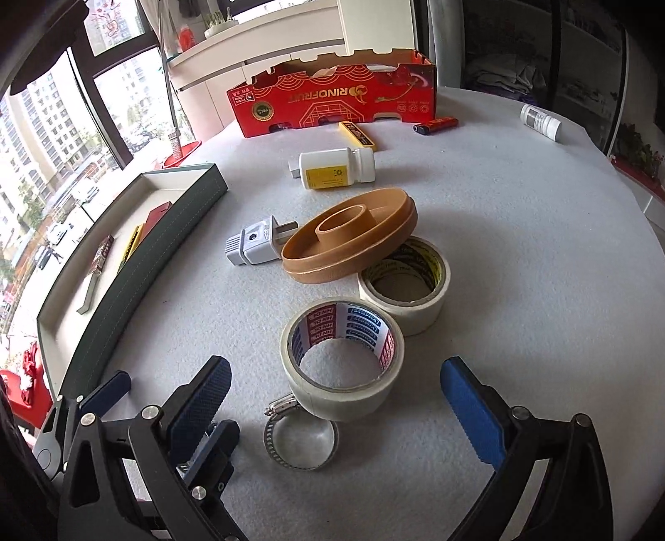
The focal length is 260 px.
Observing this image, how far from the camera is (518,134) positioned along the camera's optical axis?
0.835 feet

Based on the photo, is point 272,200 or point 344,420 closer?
point 344,420

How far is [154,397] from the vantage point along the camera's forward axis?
5.29 inches

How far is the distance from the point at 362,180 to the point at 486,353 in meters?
0.165

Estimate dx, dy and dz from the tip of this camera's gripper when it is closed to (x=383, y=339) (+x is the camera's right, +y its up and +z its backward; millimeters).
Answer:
(21, 11, 13)

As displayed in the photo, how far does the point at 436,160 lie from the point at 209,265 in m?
0.237

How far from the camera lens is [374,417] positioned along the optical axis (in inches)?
4.53

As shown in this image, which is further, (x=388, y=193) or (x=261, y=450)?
(x=388, y=193)

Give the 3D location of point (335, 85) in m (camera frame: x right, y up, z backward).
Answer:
(0.000, 0.256, -0.258)

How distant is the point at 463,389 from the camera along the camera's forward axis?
0.084 metres

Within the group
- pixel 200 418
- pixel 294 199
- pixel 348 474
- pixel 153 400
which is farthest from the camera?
pixel 294 199

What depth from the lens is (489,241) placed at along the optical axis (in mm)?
162

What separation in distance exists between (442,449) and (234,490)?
0.113 meters

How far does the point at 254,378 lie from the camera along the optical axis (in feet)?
0.446

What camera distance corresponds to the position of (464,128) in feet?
0.877

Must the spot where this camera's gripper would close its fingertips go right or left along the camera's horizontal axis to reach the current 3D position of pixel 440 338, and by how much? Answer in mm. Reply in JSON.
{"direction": "right", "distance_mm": 57}

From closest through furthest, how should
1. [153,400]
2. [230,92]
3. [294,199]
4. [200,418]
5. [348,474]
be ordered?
[200,418], [348,474], [153,400], [294,199], [230,92]

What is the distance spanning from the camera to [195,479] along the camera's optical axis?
2.95 inches

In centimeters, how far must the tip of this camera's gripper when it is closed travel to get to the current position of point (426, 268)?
6.9

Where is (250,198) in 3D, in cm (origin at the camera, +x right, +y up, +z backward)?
(-8.5, 8.5, -23.5)

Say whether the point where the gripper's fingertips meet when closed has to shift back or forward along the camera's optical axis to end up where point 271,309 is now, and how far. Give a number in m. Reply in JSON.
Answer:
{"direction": "forward", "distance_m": 0.031}

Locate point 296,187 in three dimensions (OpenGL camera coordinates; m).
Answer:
(-0.037, 0.092, -0.230)

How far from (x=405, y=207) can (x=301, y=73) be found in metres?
0.277

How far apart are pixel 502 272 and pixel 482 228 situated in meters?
0.041

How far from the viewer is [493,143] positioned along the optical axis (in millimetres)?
240

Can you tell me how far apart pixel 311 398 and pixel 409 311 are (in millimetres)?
58
